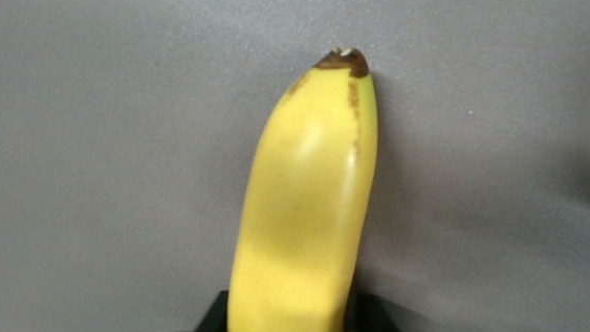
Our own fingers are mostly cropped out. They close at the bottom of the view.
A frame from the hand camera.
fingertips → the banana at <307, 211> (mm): 66
